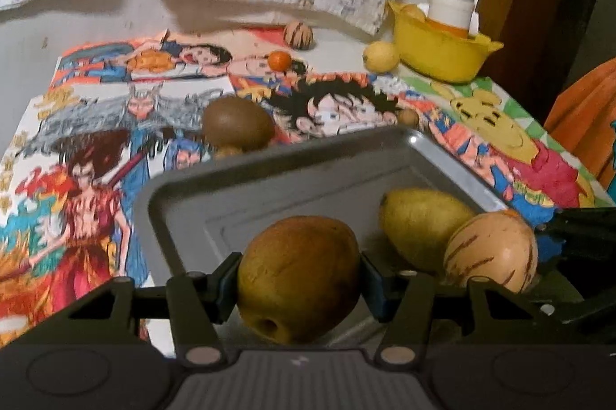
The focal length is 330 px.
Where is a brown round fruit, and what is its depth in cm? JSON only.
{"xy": [298, 271], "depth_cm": 11.5}
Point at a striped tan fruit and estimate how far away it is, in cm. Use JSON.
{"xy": [494, 245], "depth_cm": 13.7}
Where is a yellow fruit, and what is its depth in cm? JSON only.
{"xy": [380, 58], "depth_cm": 48.1}
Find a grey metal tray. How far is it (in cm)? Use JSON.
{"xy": [204, 213], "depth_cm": 22.7}
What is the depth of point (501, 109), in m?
0.511
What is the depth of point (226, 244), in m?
0.212
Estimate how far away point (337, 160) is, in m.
0.304
